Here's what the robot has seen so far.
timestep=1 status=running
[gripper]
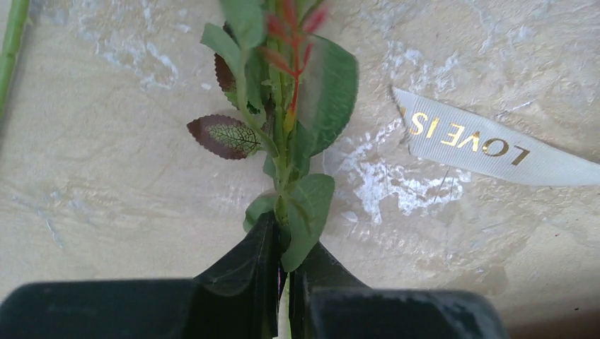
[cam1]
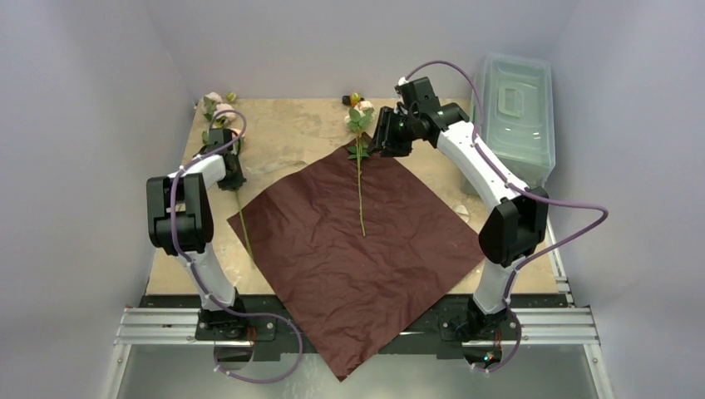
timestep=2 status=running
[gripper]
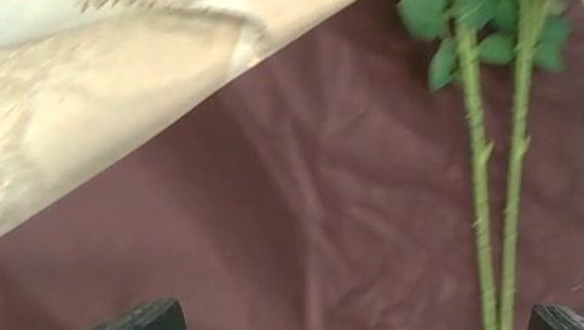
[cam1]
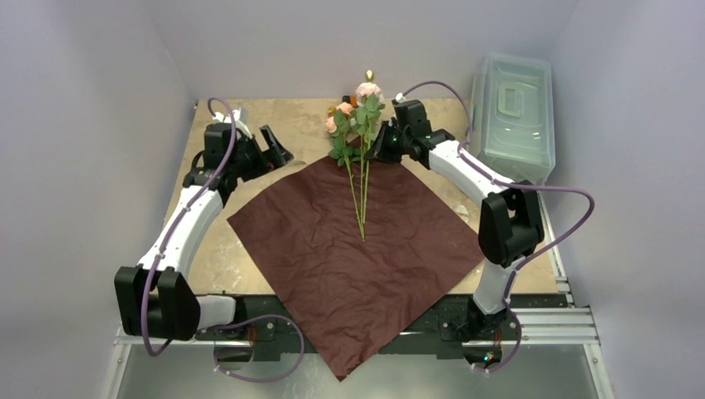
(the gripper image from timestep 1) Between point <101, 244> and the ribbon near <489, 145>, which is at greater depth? point <101, 244>
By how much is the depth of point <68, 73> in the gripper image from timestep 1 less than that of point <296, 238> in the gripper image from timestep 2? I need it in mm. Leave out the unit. 198
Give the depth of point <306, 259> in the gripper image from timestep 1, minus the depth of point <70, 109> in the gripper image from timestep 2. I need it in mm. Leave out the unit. -223
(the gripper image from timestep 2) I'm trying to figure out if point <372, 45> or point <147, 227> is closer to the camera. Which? point <147, 227>
